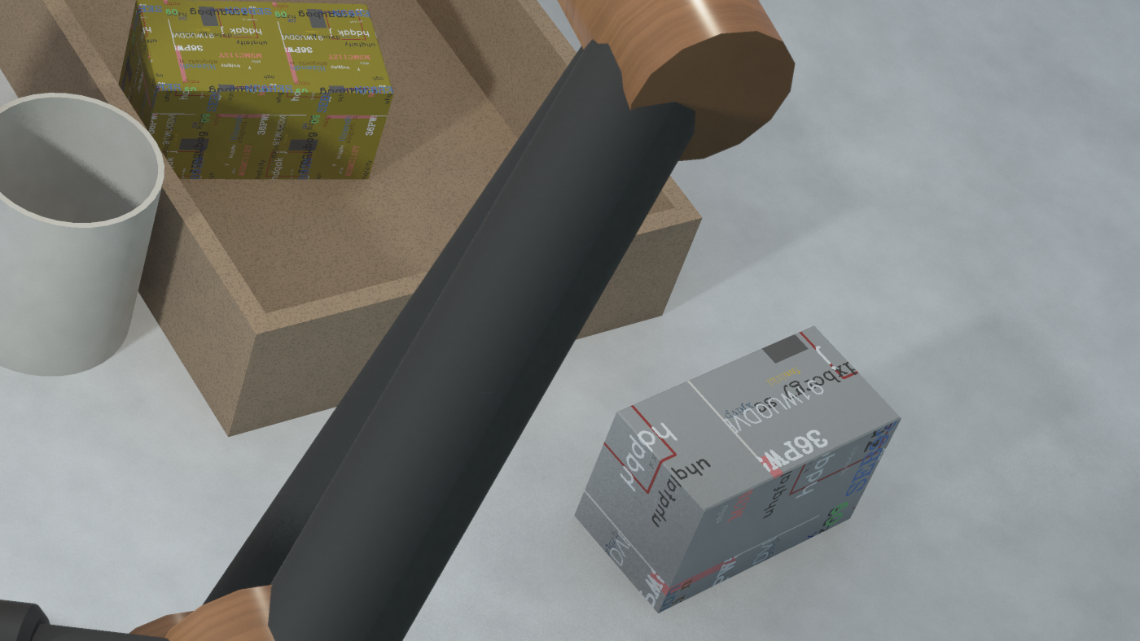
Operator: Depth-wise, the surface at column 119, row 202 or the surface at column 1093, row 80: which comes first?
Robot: Going with the surface at column 119, row 202.
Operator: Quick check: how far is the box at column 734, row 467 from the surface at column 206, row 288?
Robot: I'd say 27 cm.
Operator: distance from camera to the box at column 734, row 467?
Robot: 143 cm.
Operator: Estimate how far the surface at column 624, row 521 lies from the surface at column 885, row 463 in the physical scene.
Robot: Close to 18 cm.
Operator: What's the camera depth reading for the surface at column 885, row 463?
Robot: 157 cm from the camera.
